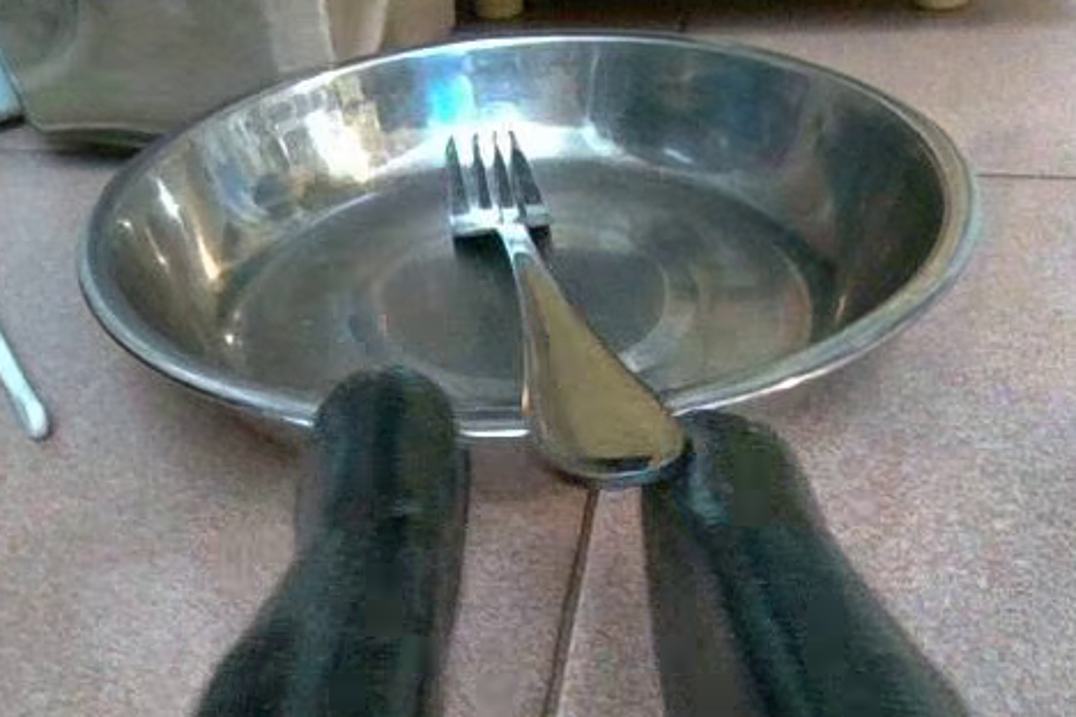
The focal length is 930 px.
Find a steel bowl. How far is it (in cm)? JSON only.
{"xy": [175, 210], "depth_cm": 19.1}
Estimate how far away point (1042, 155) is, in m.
0.23
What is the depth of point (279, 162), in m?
0.21
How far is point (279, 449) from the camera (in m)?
0.17
